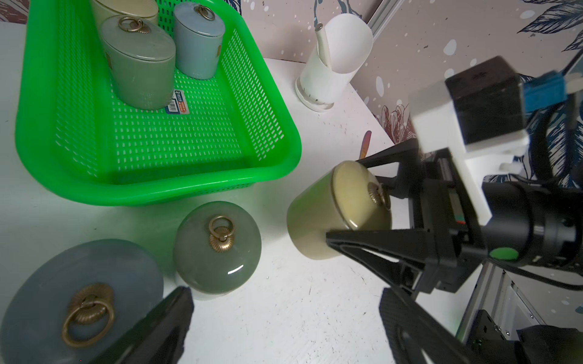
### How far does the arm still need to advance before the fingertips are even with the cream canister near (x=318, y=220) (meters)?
Approximately 0.090 meters

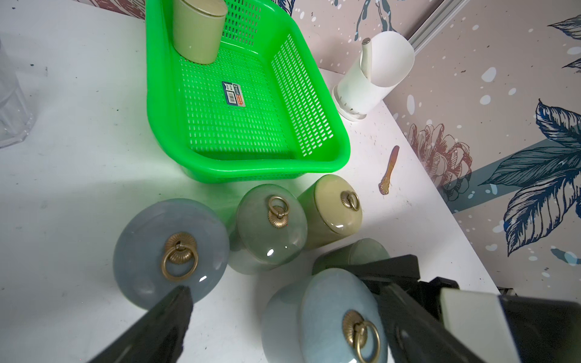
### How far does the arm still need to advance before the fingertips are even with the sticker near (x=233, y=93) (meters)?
Approximately 0.343 meters

